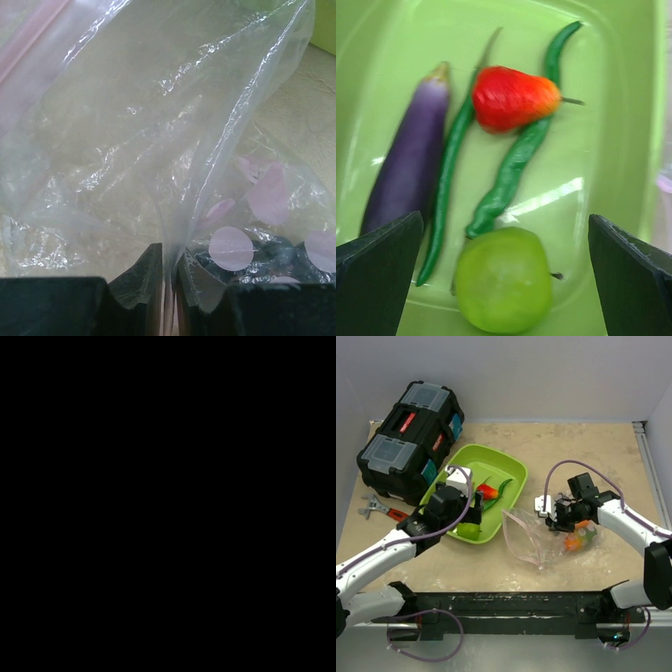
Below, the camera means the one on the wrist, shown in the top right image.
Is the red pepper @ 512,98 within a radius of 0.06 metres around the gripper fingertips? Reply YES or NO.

NO

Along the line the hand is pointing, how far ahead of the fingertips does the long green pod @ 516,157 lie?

0.110 metres

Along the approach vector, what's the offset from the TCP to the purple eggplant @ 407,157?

0.093 metres

